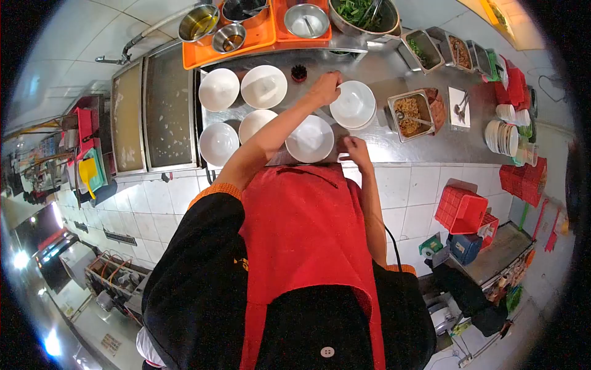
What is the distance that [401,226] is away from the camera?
1729 millimetres

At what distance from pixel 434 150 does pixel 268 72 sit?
747 millimetres

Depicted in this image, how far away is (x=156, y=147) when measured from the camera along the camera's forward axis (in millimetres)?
695

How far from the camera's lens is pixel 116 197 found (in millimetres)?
1714

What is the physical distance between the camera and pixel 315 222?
0.987 ft

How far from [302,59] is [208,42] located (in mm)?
357

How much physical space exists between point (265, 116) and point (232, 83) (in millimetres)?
202

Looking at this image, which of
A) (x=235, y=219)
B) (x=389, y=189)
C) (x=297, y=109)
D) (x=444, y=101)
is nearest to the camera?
(x=235, y=219)

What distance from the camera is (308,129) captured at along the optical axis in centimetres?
63.3

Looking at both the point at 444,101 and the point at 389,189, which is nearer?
the point at 444,101

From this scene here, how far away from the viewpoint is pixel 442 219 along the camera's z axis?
160.2cm

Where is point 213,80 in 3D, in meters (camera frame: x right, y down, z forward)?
(-0.288, -0.388, 0.579)

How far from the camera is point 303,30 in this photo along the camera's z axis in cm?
43.7

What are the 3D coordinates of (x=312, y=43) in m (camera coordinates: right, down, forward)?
(0.068, -0.462, 0.490)

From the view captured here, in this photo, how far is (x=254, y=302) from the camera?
16.9cm

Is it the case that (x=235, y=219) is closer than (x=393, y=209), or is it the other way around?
(x=235, y=219)

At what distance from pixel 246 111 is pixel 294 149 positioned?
9.20 inches

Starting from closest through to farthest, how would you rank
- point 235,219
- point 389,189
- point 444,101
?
point 235,219, point 444,101, point 389,189

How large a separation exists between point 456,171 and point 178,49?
2542mm

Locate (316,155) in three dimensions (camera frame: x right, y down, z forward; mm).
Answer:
(85, -103, 632)

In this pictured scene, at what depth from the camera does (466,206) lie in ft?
4.752

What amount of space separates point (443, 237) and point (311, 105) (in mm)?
2398
